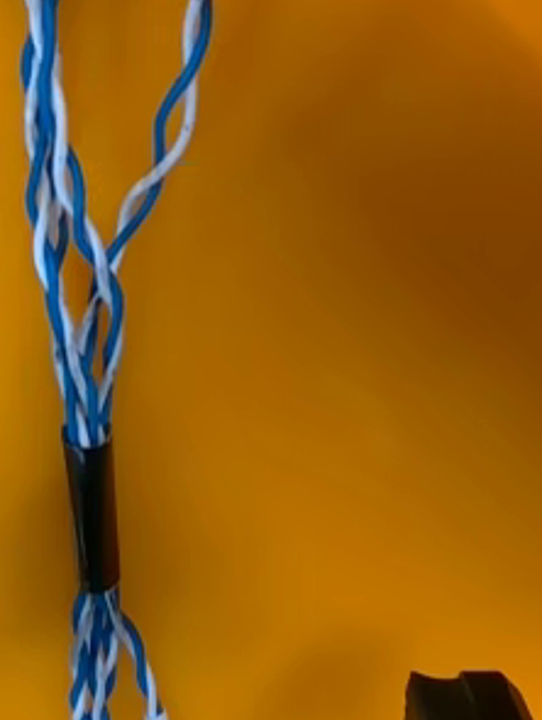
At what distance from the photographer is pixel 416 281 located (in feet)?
0.361

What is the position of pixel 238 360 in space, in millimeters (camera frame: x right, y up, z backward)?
(-4, 0, -112)

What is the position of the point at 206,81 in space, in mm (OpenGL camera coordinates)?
(-7, 29, -99)

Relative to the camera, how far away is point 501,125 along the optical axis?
10.4 cm

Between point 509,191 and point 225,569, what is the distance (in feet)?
0.186

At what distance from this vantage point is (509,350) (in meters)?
0.114

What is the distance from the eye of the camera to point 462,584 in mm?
126

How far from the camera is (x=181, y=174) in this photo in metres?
0.103

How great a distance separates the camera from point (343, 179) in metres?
0.104

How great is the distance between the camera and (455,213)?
107 millimetres

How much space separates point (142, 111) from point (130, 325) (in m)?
0.024

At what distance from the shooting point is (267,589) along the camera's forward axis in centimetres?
12.4

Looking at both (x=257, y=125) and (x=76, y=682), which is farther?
(x=76, y=682)

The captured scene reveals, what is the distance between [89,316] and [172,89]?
0.092 ft

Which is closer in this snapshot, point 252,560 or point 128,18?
point 128,18

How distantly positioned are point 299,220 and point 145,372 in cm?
2.5

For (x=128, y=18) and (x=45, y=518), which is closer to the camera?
(x=128, y=18)

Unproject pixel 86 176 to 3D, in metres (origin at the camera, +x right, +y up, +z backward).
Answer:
(-0.020, 0.020, -0.101)

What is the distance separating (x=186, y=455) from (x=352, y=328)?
0.025m

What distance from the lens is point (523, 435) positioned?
11.9cm

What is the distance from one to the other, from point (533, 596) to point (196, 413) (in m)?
0.049
